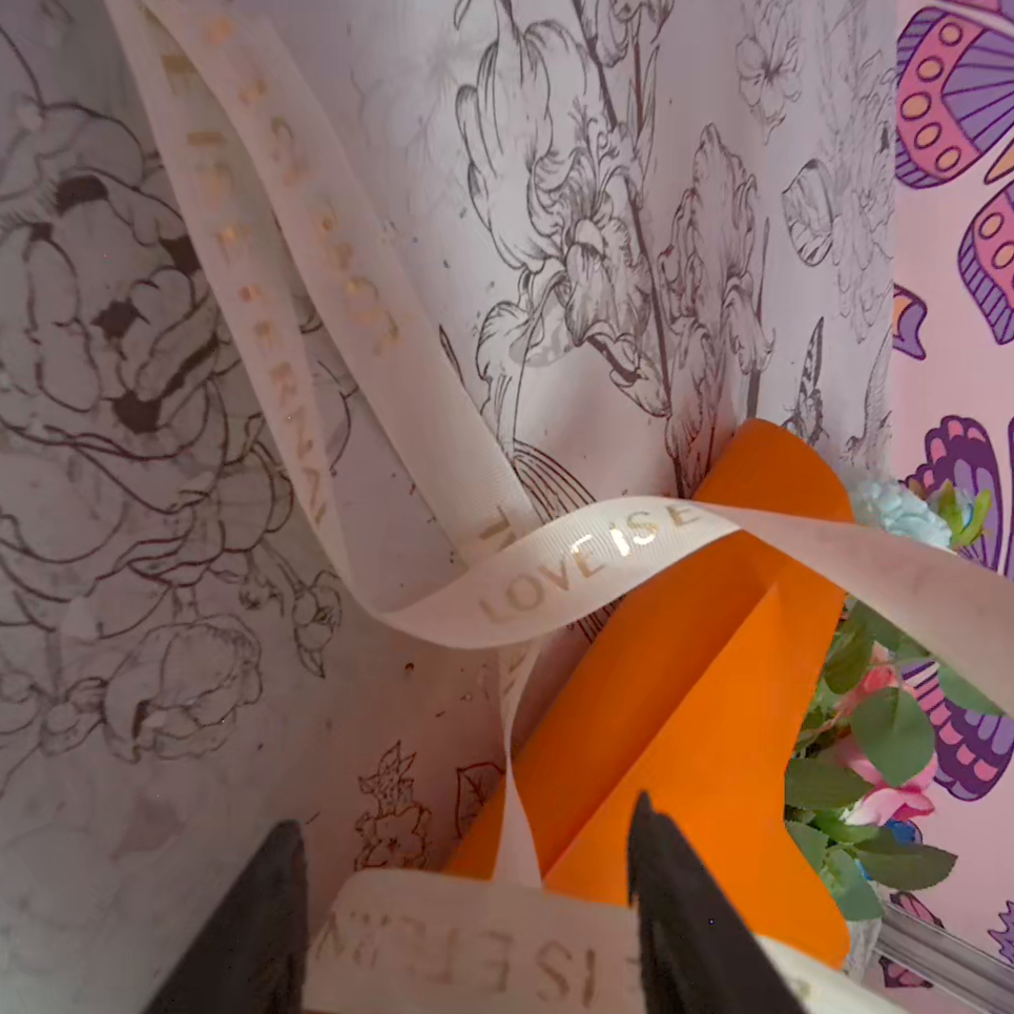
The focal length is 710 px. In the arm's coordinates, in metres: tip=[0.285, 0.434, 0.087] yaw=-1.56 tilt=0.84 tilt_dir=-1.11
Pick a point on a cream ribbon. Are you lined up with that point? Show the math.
Cream ribbon: pixel (241, 103)
Where the gripper would land if lowered vertically: (207, 684)
Gap right in the image ≈ 0.009 m
Gap up in the image ≈ 0.106 m
Image right, in the arm's axes = (cos(yaw), sin(yaw)) = (cos(-1.56), sin(-1.56)) = (0.011, -1.000)
Image up, in the arm's axes = (-sin(yaw), cos(yaw)) = (1.000, 0.011)
Move = gap right × image right + gap up × image up = 0.009 × (0.011, -1.000) + 0.106 × (1.000, 0.011) = (0.106, -0.008) m
Goal = tip + move = (0.285, 0.434) + (0.106, -0.008) = (0.391, 0.426) m
Length of the move = √(0.106² + (-0.008)²) = 0.106 m
Lined up (within 0.02 m)? 0.106 ≥ 0.02, so no
